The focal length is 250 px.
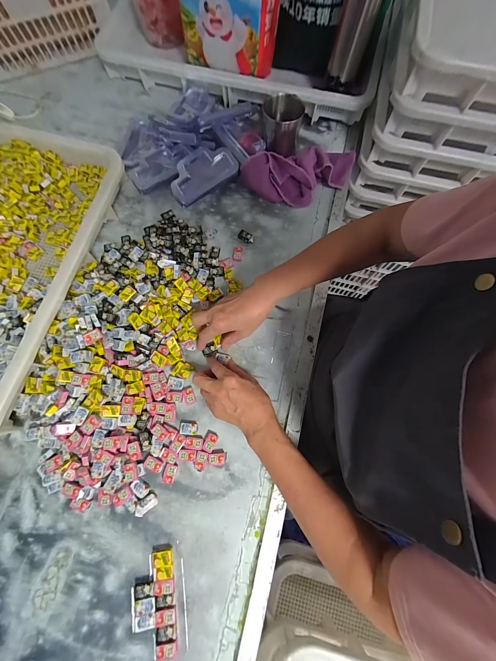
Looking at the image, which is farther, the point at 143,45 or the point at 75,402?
the point at 143,45

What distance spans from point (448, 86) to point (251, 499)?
71.4cm

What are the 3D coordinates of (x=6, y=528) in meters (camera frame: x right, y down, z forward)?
(-0.356, 0.292, 0.375)

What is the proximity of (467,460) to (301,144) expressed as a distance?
661 mm

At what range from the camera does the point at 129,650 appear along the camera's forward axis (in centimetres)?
34.2

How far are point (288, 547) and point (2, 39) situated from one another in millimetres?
1299

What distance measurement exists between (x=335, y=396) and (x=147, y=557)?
0.363 m

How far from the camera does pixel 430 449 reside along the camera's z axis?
0.653ft

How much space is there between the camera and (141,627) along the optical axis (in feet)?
1.114

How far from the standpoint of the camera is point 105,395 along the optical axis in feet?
1.313

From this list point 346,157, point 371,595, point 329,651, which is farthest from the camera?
point 346,157

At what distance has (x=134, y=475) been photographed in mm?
384

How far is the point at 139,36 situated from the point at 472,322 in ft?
3.270

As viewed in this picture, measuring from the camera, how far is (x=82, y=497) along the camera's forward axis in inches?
14.83

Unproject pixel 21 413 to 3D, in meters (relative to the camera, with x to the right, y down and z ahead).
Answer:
(-0.362, 0.132, 0.407)

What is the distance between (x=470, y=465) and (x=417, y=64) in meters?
0.545

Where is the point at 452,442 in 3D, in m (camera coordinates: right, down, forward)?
(0.147, 0.080, 0.183)

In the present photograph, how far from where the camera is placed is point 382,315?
11.04 inches

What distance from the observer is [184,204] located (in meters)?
0.516

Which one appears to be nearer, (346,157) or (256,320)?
(256,320)

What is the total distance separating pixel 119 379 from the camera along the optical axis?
41.4 centimetres

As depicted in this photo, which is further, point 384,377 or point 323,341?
point 323,341

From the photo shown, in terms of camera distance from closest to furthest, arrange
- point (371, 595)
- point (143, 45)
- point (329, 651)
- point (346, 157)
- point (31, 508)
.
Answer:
1. point (371, 595)
2. point (329, 651)
3. point (31, 508)
4. point (346, 157)
5. point (143, 45)
